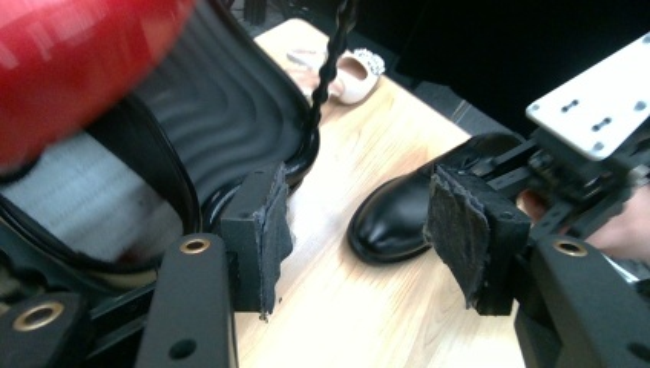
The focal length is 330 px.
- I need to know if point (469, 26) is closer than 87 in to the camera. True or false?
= true
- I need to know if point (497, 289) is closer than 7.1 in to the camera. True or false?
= true
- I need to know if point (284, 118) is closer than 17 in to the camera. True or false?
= true
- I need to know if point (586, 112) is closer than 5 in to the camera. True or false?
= false
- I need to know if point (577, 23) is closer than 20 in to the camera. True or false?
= false
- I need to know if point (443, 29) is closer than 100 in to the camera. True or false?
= true
